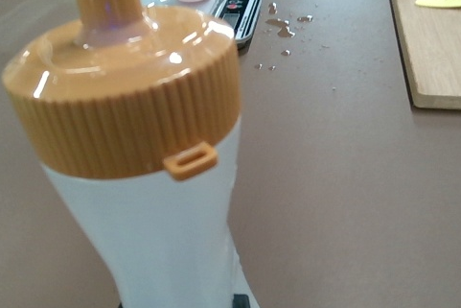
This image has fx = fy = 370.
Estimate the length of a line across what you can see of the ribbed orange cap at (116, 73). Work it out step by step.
Actual size ≈ 4.2 cm
Opposite edges: (43, 35), (228, 132)
Apparent size = sqrt((228 - 43)^2 + (132 - 35)^2) = 209 px
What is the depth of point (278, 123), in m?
0.368
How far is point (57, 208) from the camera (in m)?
0.327
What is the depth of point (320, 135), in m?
0.349
